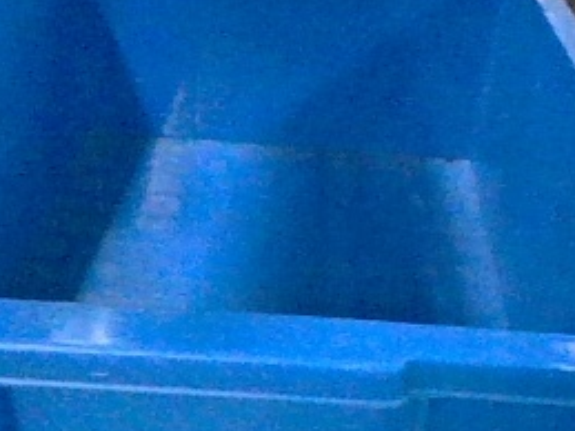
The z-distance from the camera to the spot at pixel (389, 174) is 71.2 centimeters.
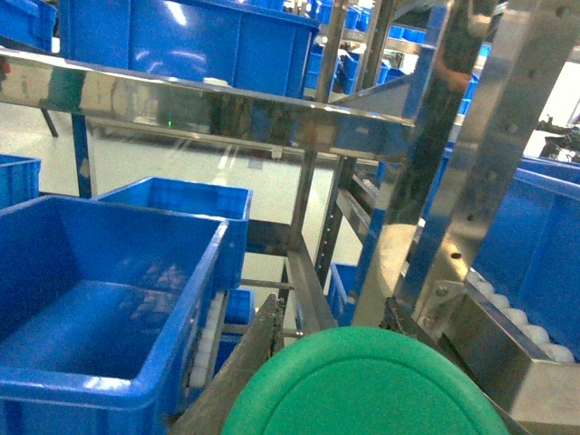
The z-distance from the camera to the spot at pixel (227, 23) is 62.8 centimeters.
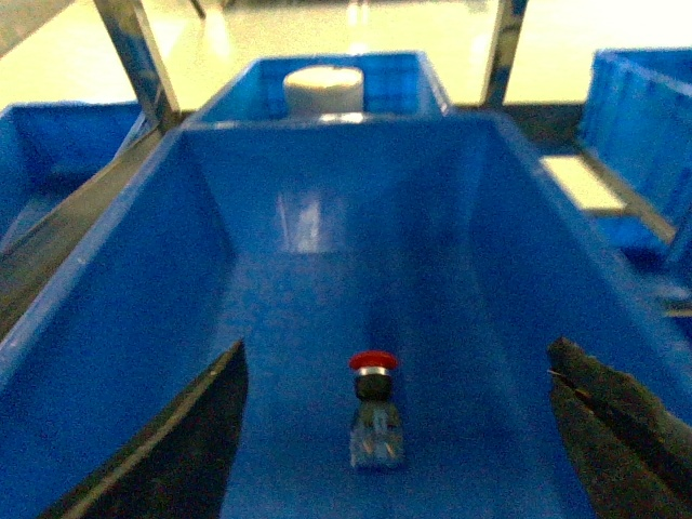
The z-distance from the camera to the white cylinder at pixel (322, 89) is 73.9 centimeters.
